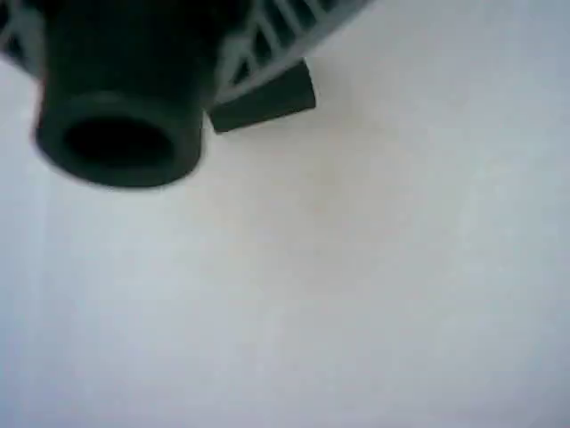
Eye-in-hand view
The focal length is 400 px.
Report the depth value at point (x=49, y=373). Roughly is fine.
Roughly 11 in.
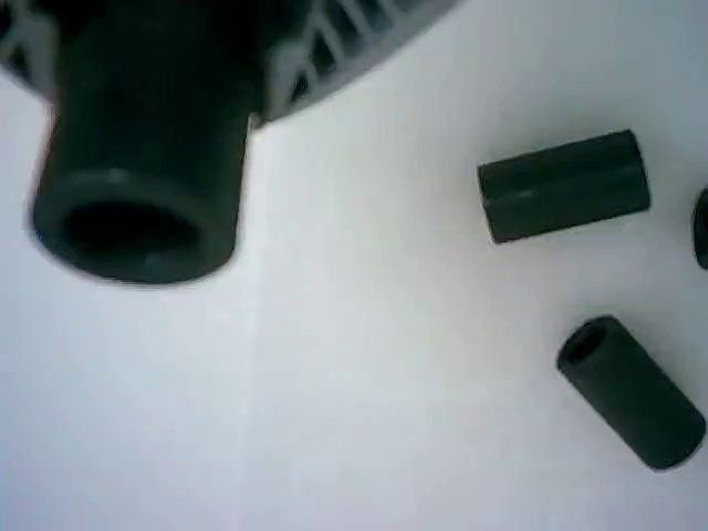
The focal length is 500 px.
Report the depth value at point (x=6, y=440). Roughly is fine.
Roughly 9 in.
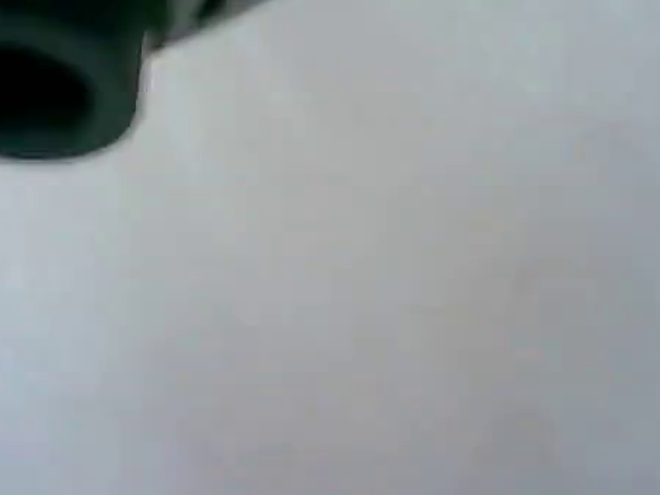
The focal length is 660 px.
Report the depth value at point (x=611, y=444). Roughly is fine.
Roughly 9 in.
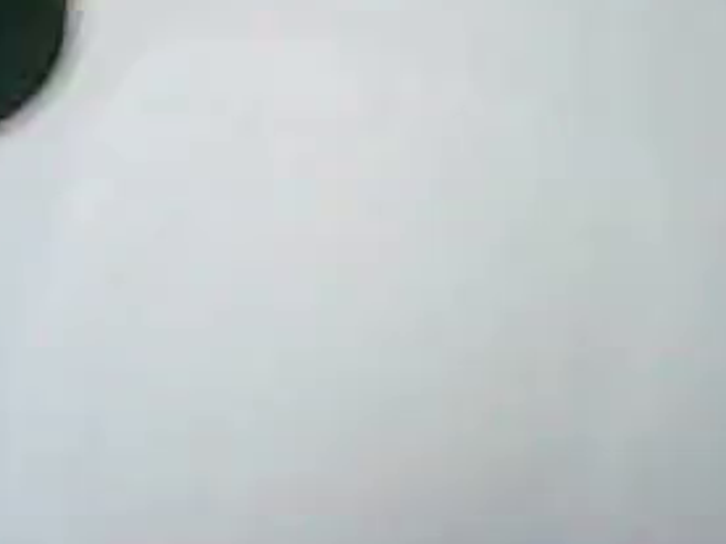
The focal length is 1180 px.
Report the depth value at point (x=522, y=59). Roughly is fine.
Roughly 10 in.
